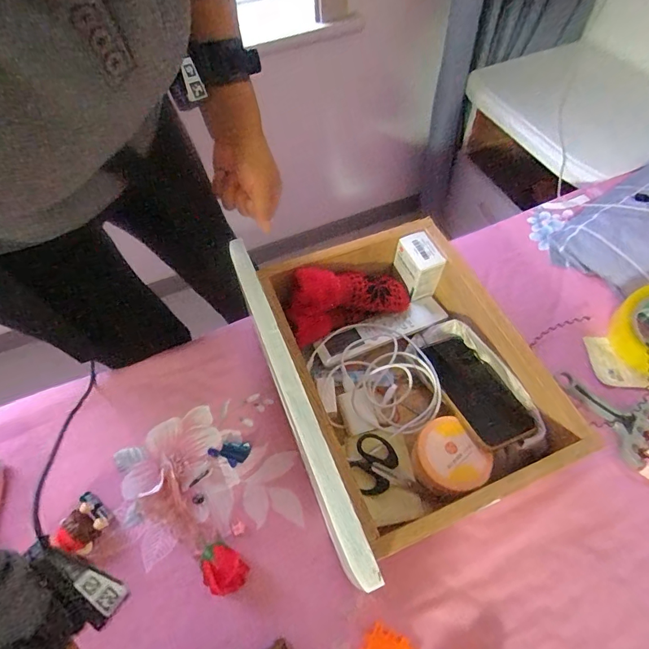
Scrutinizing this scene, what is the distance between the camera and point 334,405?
500mm

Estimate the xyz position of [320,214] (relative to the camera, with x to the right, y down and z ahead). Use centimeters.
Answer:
(-1.0, -28.7, 104.6)

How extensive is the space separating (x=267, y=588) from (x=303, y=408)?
0.215 meters

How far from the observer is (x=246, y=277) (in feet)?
1.484

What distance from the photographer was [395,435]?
0.485m

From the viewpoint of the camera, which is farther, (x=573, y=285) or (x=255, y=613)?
(x=573, y=285)

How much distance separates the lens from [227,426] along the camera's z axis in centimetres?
52.2

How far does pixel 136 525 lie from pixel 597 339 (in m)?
0.629

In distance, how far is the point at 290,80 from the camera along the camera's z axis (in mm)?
945

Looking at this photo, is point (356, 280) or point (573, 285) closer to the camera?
point (356, 280)

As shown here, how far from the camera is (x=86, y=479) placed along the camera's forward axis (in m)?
0.486

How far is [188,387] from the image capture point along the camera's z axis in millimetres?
546

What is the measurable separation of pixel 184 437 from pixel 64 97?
40.8 cm

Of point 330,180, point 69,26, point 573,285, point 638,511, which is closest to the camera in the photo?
point 69,26

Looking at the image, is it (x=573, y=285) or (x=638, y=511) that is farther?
(x=573, y=285)

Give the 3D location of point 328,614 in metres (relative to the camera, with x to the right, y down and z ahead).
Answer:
(0.004, 0.300, 0.416)

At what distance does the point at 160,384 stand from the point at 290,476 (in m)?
0.218

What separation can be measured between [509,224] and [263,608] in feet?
2.153

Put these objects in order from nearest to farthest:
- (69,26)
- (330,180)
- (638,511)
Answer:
(69,26) < (638,511) < (330,180)

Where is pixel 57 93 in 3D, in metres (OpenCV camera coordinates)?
(-0.133, -0.115, 0.201)

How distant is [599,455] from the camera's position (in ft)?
1.658

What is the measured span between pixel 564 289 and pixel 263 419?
18.64 inches

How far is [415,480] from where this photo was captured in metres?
0.460
